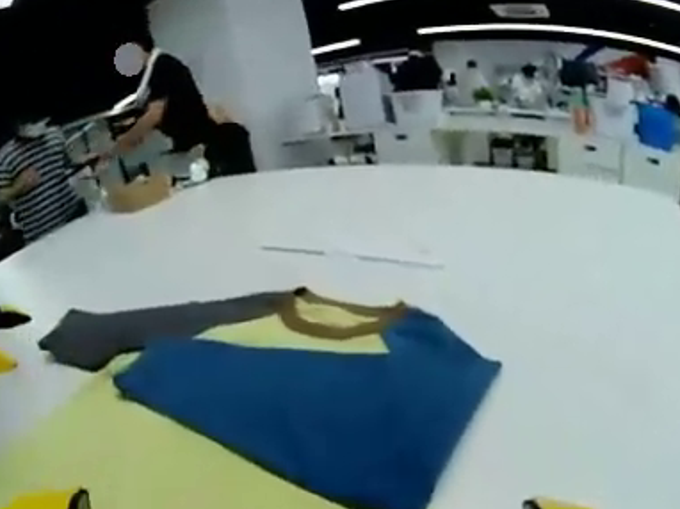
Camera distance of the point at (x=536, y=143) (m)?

3.853

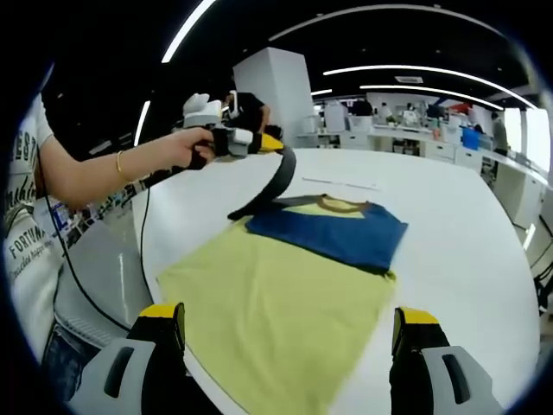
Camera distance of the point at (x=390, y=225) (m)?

0.313

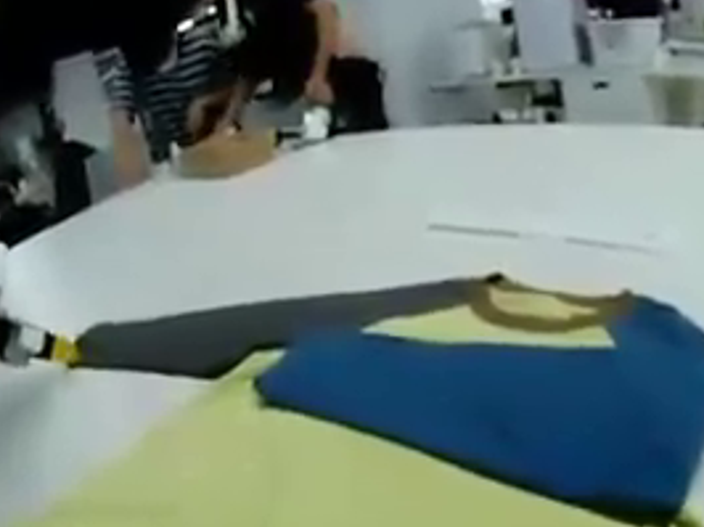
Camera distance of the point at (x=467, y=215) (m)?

0.676

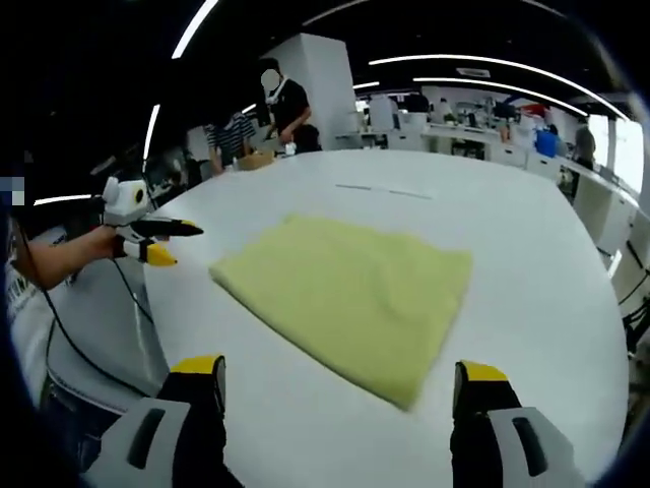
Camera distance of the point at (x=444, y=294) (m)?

0.218

